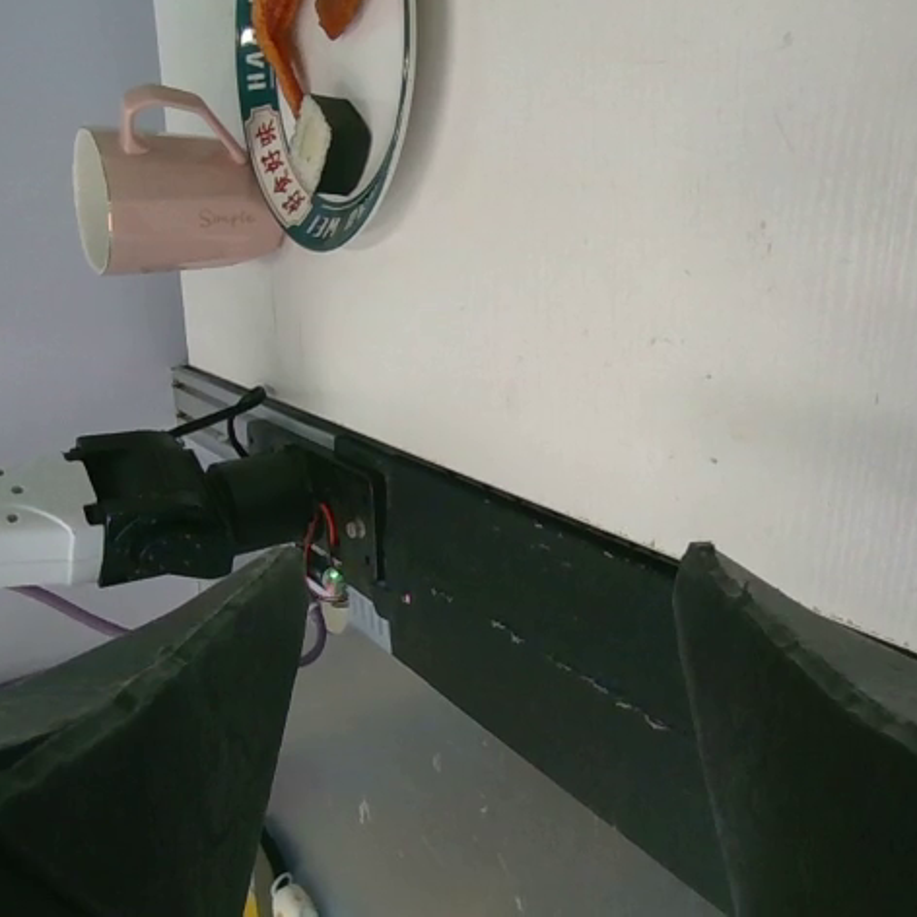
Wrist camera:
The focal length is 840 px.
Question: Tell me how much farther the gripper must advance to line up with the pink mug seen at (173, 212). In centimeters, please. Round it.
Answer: In the pointing direction, the distance still to close between the jaws and the pink mug seen at (173, 212) is 33 cm.

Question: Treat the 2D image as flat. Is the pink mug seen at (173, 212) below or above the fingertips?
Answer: The pink mug seen at (173, 212) appears above the fingertips in the 2D image.

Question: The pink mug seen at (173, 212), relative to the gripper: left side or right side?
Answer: From the hand's current position, the pink mug seen at (173, 212) is to the left.

